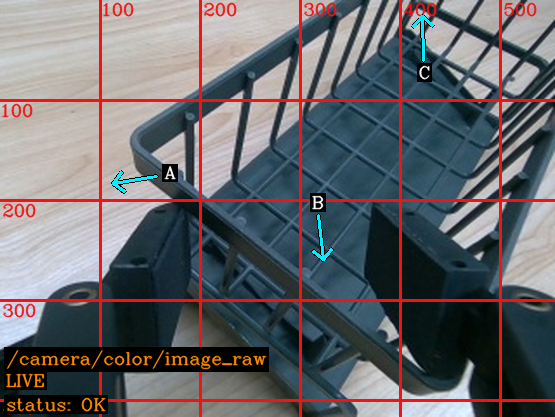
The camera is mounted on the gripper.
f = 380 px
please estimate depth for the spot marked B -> About 17.9 cm
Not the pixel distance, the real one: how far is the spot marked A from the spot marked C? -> About 33.7 cm
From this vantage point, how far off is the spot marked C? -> About 37.7 cm
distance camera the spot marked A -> About 20.3 cm
